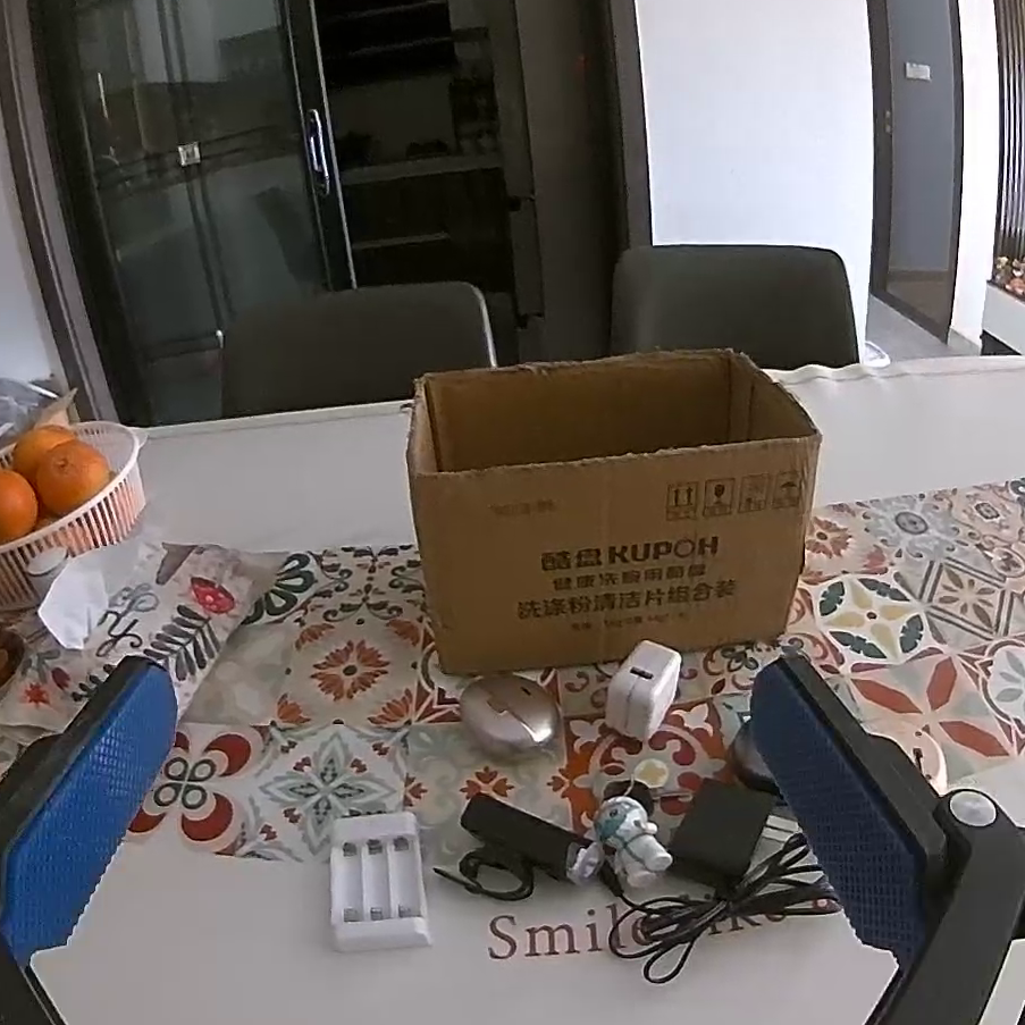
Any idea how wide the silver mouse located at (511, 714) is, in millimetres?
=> 57 mm.
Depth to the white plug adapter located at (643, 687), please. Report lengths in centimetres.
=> 35.8 cm.
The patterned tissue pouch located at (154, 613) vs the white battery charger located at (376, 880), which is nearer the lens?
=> The white battery charger.
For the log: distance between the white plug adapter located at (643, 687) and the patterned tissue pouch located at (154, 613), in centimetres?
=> 31.4 cm.
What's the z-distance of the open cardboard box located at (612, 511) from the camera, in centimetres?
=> 37.2 cm.
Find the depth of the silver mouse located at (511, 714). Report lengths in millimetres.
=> 373 mm.
